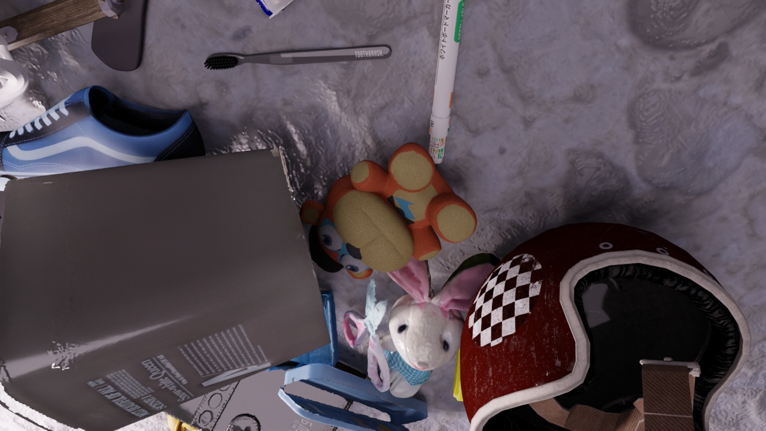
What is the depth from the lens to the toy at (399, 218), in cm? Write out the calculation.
Edge pixels: (312, 260), (464, 200)
Actual span across the view: about 15.2 cm
Span in pixels = sqrt((464 - 312)^2 + (260 - 200)^2) = 163 px
Focal length: about 550 px
Distance from the camera = focal length * actual span / span in pixels = 550 * 15.2 / 163 = 51.3 cm
